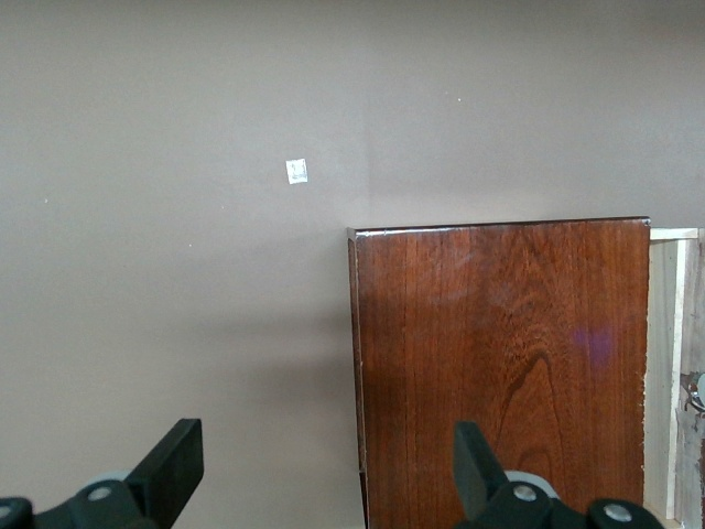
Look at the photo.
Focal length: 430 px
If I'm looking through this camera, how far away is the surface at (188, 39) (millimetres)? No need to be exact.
521
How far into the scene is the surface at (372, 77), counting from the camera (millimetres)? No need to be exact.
540
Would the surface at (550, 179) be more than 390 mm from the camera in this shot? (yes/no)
Yes
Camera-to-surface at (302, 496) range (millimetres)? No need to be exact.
589
